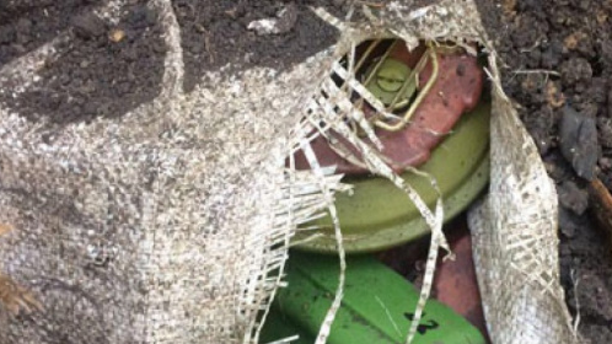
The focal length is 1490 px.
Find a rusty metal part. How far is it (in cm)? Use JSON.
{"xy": [406, 105], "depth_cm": 63.8}
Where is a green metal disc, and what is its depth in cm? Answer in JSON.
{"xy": [393, 208], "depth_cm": 64.9}
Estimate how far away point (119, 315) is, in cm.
60.5
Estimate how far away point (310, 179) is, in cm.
60.8
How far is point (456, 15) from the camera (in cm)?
63.0
